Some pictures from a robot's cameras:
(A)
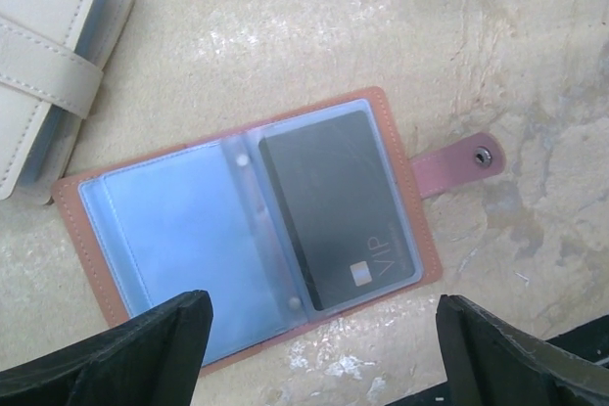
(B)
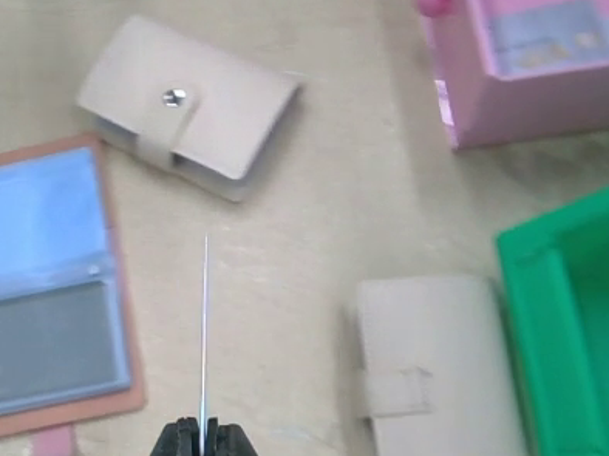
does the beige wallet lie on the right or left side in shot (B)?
left
